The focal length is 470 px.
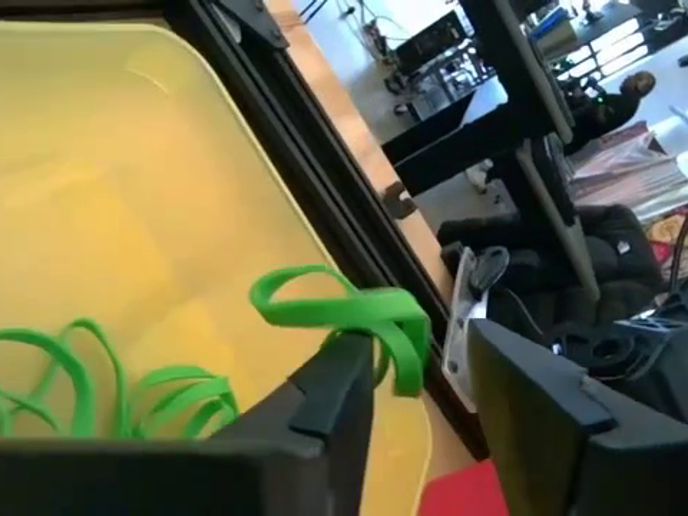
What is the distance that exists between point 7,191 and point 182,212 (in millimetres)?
59

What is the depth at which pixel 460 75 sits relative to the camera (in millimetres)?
3429

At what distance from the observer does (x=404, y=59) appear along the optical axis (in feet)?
11.350

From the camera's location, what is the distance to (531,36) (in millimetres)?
800

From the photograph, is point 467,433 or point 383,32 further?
point 383,32

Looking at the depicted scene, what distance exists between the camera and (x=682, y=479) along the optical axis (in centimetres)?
3.9

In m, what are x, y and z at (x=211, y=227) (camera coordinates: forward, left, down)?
(0.196, 0.054, -0.013)

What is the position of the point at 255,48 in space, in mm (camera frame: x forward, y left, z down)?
(306, 57, -136)

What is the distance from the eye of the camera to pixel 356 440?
0.080m

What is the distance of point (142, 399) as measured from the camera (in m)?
0.170

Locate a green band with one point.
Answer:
(343,310)

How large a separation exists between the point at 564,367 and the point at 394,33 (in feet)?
12.487

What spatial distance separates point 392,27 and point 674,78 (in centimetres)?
217.4

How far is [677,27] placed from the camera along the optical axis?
10.545 feet

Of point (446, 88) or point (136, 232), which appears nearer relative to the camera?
point (136, 232)

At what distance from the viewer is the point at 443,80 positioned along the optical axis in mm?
3485

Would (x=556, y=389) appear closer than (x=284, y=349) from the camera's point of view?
Yes

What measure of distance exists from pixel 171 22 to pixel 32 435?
0.220 metres
